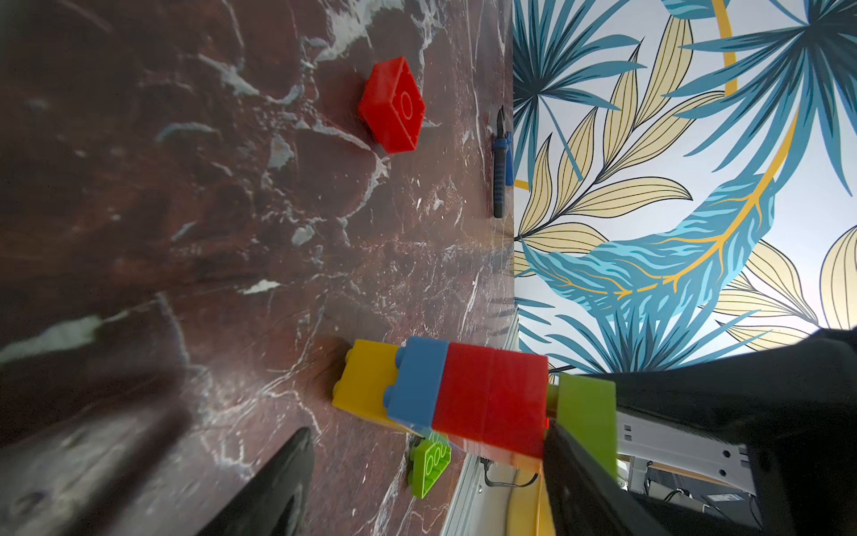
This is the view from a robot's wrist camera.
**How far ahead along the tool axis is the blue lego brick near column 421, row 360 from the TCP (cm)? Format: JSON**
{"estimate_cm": 3}

